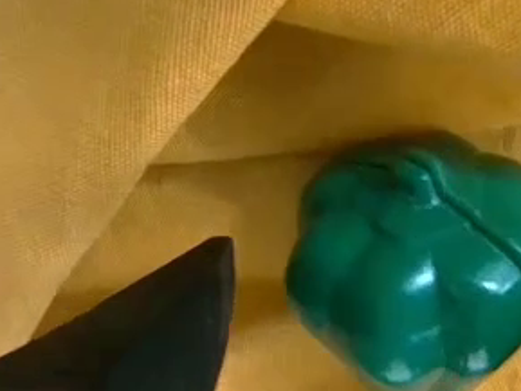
(1) Let me check the distance from the yellow cloth seen at <91, 22> to the glossy green toy pepper seen at <424, 260>.
Solution: 5.8 cm
(2) Distance of the yellow cloth from the lens?
Solution: 7.7 cm
(3) Teleop here, how wide is the glossy green toy pepper so I can set the jaws?
Solution: 4.3 cm
